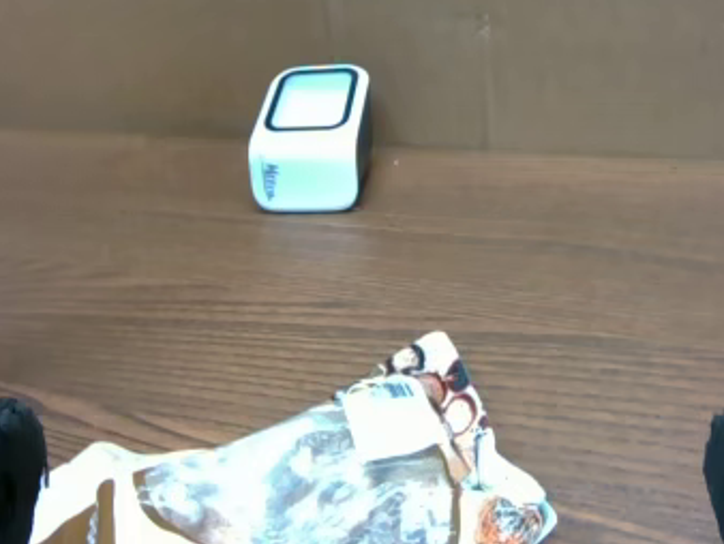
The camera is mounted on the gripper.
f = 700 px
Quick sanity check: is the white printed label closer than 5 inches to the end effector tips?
No
